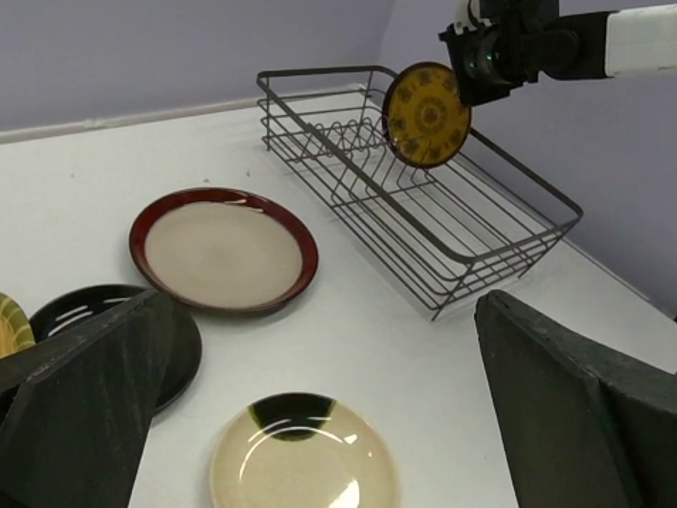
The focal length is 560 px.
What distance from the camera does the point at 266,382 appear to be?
509mm

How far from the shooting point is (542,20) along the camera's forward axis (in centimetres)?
51.8

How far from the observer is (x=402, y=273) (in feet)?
2.21

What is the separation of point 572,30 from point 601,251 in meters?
0.47

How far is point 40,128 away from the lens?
0.72m

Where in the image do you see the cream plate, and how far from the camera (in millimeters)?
(301, 486), 445 millimeters

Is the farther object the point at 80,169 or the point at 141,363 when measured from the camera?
the point at 80,169

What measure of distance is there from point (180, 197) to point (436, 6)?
589mm

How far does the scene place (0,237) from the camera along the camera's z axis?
1.824 feet

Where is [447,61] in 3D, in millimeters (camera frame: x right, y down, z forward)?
(193, -340, 967)

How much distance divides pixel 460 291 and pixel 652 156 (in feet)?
1.17

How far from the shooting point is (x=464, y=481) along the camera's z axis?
486mm

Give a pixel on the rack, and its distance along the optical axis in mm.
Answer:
(420, 195), 824 mm

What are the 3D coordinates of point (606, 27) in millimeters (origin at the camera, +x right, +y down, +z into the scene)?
(230, -194, 464)

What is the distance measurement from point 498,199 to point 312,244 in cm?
37.9

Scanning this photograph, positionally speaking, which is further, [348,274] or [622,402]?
[348,274]

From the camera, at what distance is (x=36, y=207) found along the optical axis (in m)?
0.60

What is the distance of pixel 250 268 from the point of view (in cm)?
60.9

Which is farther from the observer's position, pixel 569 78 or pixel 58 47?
pixel 58 47
